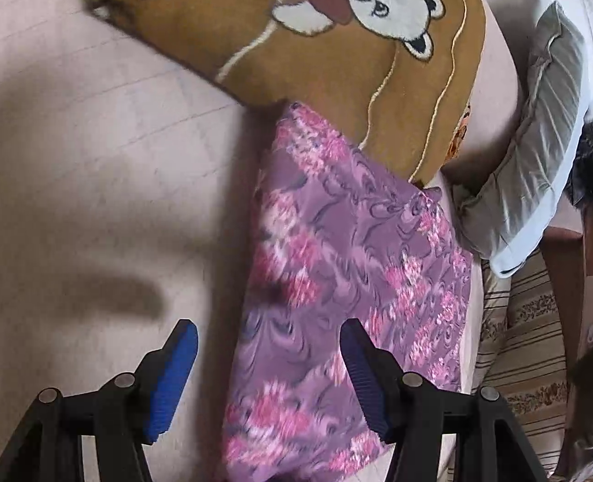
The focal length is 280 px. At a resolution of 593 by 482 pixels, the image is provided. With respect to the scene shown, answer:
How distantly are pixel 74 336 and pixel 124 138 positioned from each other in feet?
0.357

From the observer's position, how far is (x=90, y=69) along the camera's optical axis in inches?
4.29

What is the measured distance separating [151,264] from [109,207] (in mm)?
37

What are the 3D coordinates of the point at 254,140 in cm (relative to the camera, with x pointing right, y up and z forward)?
(-2.8, 6.8, 18.2)

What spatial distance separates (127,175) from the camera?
0.128m

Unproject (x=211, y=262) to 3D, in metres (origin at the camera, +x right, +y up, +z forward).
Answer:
(-0.049, -0.012, 0.155)

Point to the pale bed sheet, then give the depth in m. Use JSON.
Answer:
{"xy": [53, 157], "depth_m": 0.099}

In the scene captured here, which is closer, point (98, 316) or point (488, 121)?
point (98, 316)

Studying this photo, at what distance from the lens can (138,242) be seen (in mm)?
126

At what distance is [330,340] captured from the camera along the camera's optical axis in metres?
0.164

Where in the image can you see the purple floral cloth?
[342, 281]

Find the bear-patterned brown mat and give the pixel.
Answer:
(329, 47)

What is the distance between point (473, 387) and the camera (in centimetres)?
58.6

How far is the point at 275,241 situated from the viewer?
144 mm

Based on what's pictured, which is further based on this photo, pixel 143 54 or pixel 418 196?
pixel 418 196

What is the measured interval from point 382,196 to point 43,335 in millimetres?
234

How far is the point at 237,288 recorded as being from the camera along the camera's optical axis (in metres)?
0.165

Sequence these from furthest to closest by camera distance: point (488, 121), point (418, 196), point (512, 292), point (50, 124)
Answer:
point (512, 292), point (488, 121), point (418, 196), point (50, 124)

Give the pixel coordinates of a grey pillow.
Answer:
(544,125)

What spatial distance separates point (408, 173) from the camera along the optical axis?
25.1 centimetres

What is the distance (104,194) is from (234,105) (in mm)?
106
